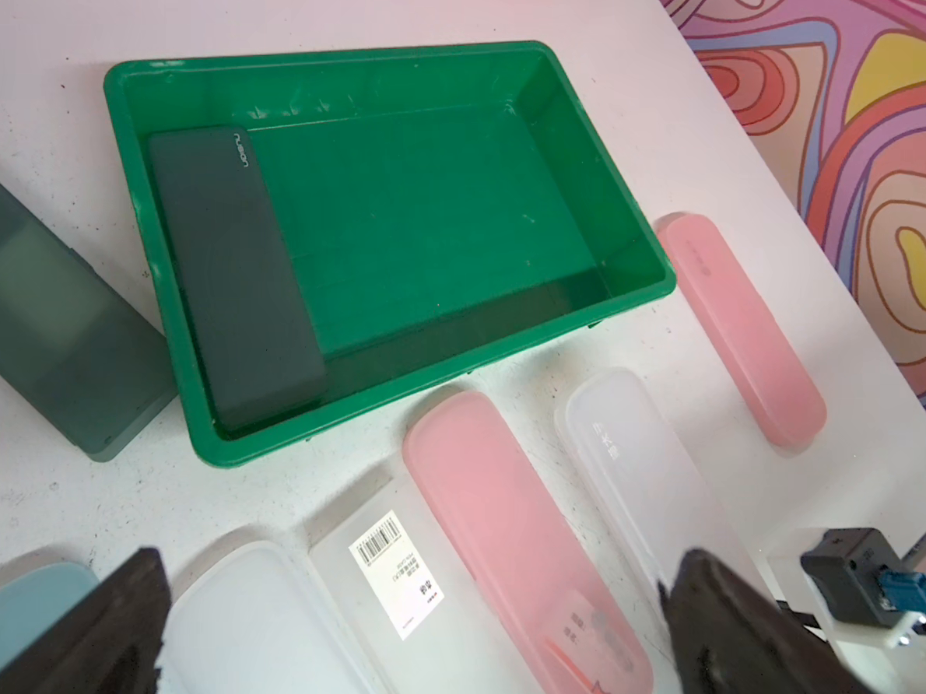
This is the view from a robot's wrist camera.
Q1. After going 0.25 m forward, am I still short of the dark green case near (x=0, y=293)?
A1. nope

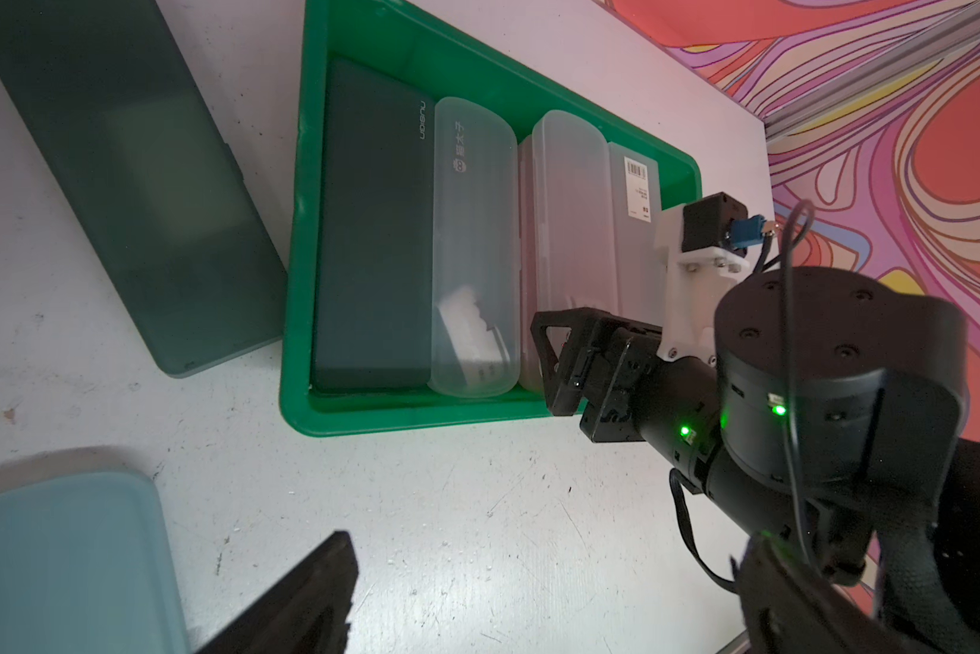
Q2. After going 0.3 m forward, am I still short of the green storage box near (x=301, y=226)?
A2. nope

